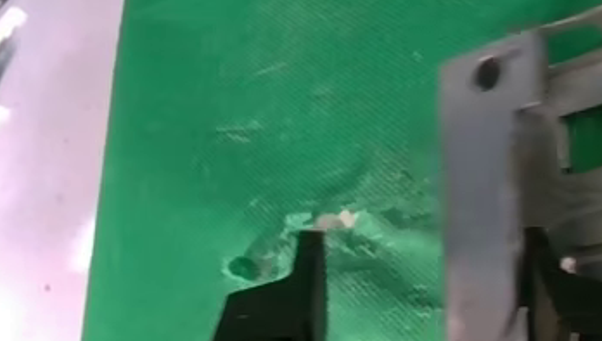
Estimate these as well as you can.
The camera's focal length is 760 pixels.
Give the depth of pixel (x=550, y=225) relative to the camera. [cm] Round it. Answer: 16 cm.
Give me the range from the camera to pixel (x=111, y=175). [cm] Round it. Answer: I'd say 28 cm.
Do you think pixel (x=260, y=225) or pixel (x=104, y=289) is closer to the camera? Answer: Closer: pixel (x=260, y=225)
Is the camera more than 11 cm away from pixel (x=109, y=263)? True or false? Answer: True
Check: pixel (x=569, y=315) nearer than 5.1 cm to camera? True or false? Answer: False
camera to pixel (x=365, y=324) distance pls
[cm] Round it. Answer: About 19 cm.
How far apart are pixel (x=569, y=315) and pixel (x=365, y=324) in real space, point to point, in cm? Round it. Answer: Straight line: 8 cm.
